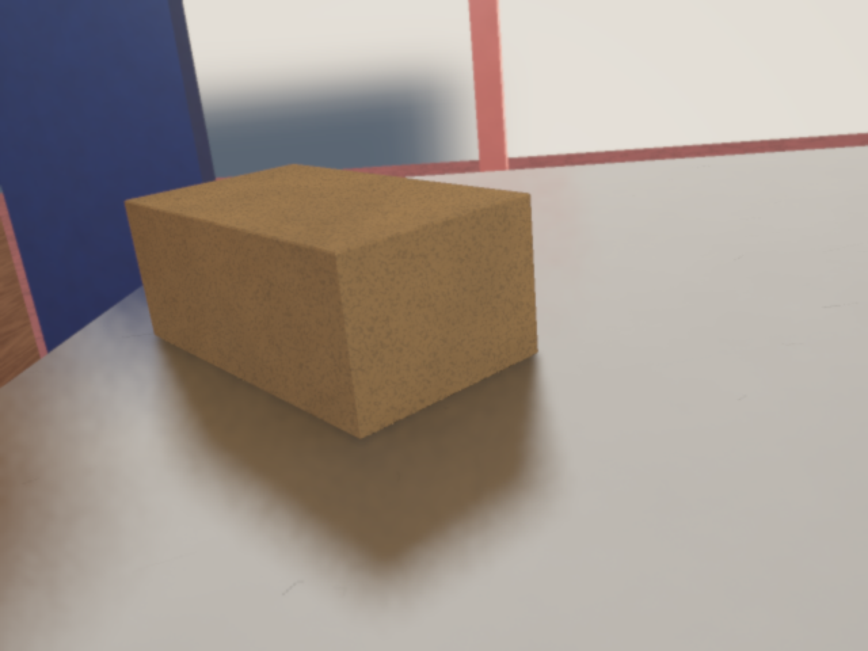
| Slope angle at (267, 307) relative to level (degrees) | 90 |
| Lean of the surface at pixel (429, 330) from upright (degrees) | 0 |
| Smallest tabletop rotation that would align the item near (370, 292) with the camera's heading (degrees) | 40 |
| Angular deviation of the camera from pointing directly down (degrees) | 69 |
